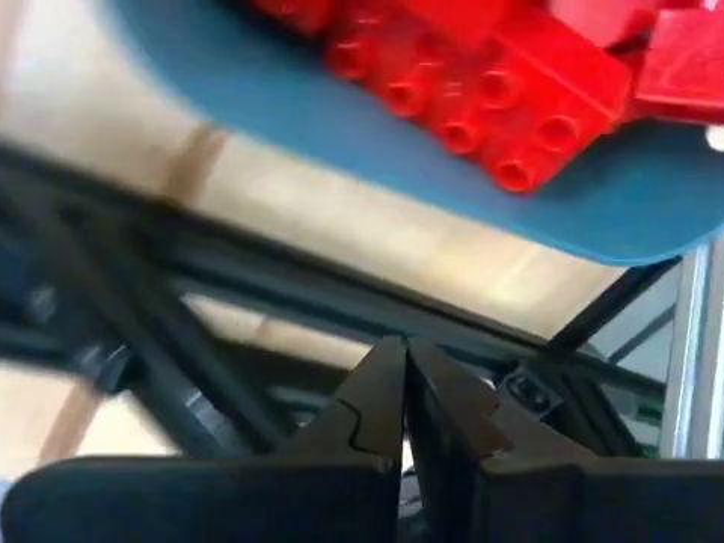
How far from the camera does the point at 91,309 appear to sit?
5.36 inches

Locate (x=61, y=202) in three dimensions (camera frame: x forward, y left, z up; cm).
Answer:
(14.4, 8.9, 2.0)

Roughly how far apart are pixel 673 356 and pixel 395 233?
5.06 inches

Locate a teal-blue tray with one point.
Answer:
(328,136)

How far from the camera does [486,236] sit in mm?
201

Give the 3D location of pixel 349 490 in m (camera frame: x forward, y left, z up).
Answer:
(0.034, 0.001, -0.016)

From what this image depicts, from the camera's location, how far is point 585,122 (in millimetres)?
114

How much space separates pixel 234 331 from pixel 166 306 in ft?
0.159

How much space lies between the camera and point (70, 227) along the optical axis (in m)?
0.142

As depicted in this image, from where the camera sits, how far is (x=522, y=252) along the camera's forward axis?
0.210 m

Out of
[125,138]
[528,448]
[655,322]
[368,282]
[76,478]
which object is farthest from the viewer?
[655,322]

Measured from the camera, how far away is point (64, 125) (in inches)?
5.59

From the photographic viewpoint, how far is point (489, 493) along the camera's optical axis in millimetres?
56

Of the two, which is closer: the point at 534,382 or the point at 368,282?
the point at 368,282

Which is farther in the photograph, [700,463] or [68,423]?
[68,423]

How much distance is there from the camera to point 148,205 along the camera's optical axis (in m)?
0.160

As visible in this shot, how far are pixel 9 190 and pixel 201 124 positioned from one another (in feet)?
0.186

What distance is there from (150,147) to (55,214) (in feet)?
0.111
